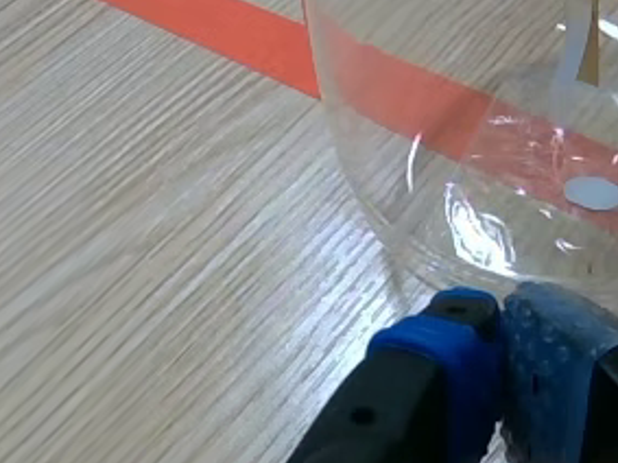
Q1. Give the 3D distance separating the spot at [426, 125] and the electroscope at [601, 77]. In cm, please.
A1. Just about 4.2 centimetres.

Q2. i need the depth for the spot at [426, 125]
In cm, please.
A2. It's about 19.8 centimetres away.

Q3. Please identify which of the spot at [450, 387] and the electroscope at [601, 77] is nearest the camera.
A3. The spot at [450, 387], it seems.

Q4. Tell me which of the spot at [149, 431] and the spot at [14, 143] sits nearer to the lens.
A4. Should be the spot at [149, 431].

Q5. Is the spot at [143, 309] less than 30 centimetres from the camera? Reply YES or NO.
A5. YES

